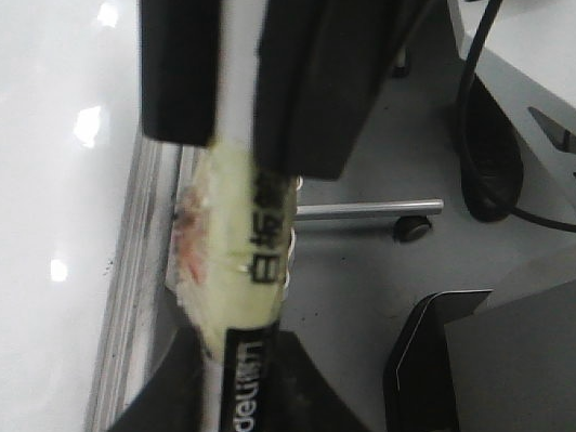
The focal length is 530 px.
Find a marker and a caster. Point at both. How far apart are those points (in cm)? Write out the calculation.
Marker: pixel (243, 348), depth ≈ 9.5 cm
Caster: pixel (415, 226), depth ≈ 109.8 cm
Gap in the image plane ≈ 36.5 cm
Depth gap = 109.8 - 9.5 = 100.3 cm
Total distance = sqrt(gap in the image plane^2 + depth gap^2) = sqrt(36.5^2 + 100.3^2) = 106.7 cm
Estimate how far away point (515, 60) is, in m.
0.345
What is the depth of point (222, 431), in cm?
10.1
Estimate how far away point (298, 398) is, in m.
0.085
